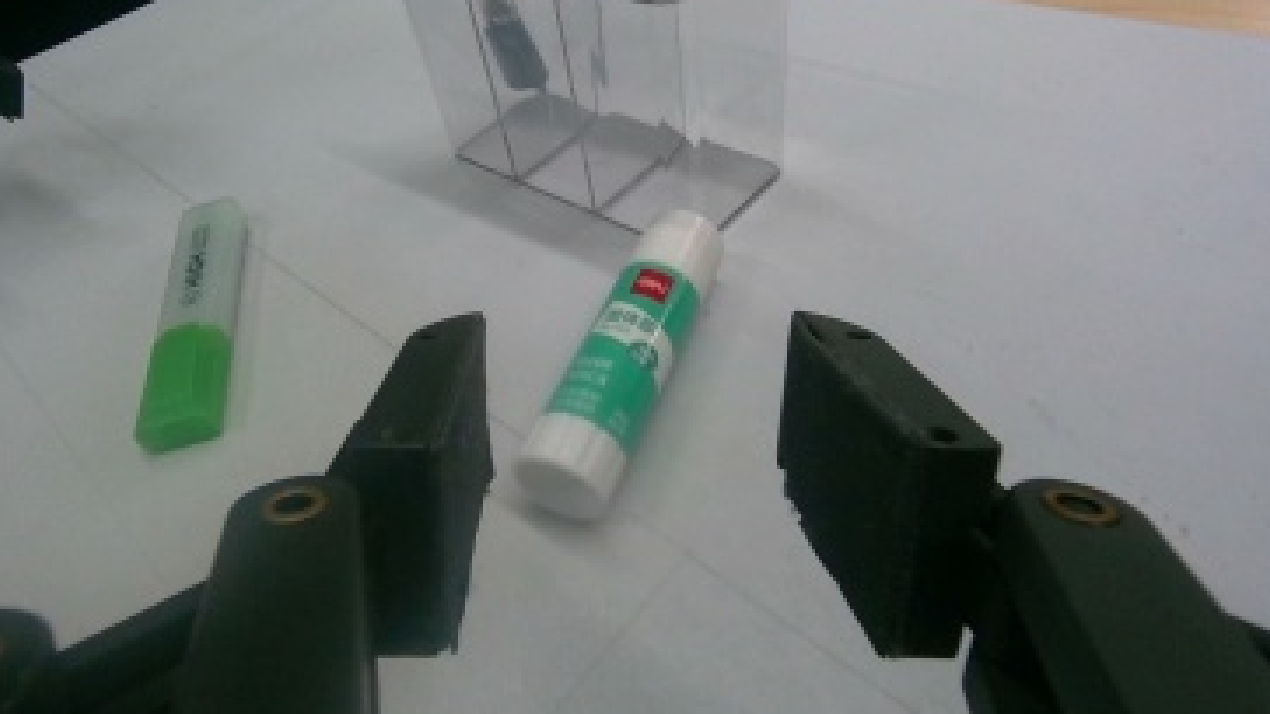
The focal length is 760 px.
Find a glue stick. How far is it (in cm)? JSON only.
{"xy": [621, 372], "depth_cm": 19.3}
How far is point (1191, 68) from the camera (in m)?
0.280
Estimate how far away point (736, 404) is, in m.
0.209
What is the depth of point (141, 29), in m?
0.496
